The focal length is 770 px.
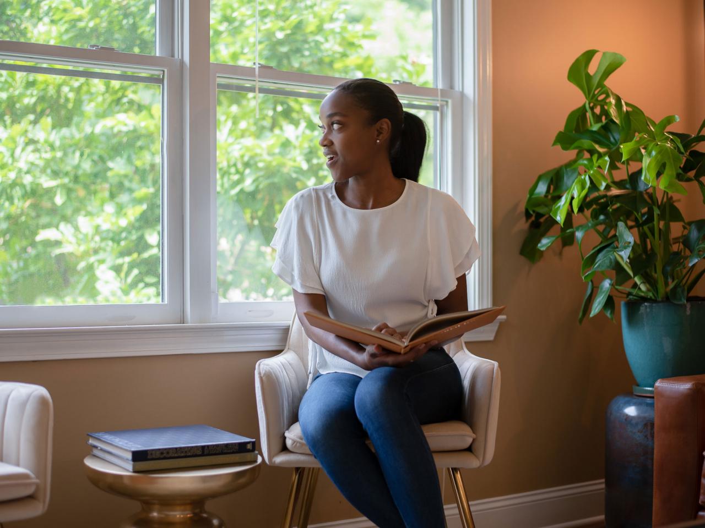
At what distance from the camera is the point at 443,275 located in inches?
81.0

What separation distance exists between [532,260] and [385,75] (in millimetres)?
841

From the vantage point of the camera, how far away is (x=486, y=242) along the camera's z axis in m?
2.70

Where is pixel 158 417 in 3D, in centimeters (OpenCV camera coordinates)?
(-56, 45, 222)

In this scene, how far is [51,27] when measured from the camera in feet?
7.23

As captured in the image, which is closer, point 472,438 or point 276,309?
point 472,438

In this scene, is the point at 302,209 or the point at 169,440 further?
the point at 302,209

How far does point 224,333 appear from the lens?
2.30 m

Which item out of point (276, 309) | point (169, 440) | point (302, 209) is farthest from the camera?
point (276, 309)

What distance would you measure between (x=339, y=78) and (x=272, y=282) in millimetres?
721

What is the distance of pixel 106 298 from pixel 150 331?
0.19 meters

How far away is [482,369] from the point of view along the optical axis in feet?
6.38

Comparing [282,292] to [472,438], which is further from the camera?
[282,292]

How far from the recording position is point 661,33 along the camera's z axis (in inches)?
125

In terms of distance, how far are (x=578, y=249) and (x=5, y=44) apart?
6.85 feet

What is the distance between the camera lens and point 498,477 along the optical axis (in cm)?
276

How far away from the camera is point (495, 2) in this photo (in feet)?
9.07

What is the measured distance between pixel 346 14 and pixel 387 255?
1043 mm

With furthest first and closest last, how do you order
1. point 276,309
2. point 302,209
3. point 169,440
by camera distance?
point 276,309 → point 302,209 → point 169,440

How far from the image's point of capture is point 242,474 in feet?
5.18

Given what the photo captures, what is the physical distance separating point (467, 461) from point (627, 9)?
2.12 meters

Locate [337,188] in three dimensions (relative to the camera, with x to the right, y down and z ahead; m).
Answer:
(-0.04, -0.21, 2.16)

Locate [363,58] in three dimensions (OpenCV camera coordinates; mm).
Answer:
(39, -714, 2664)
